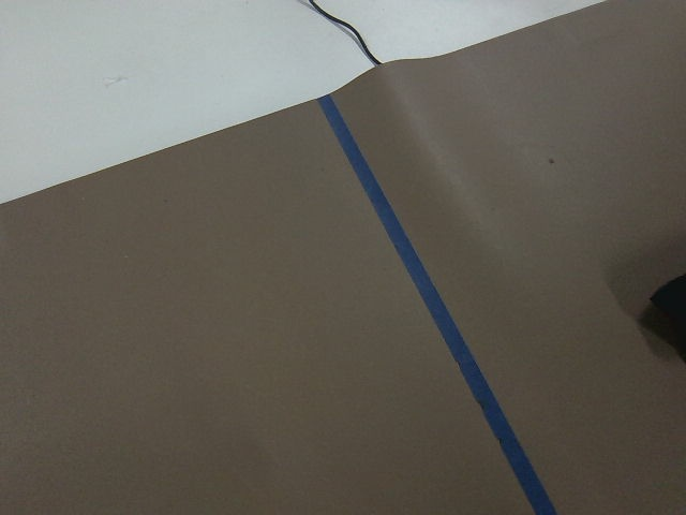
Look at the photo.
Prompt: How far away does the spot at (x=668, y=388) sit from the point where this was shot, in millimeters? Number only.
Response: 276

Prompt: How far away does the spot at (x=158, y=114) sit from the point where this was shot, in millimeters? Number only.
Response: 493

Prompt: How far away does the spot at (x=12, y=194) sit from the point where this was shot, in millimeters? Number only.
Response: 456

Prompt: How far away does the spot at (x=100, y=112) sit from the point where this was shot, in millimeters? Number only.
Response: 495

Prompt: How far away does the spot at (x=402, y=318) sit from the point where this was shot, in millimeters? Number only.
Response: 296

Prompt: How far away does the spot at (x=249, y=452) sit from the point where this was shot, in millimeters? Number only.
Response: 267

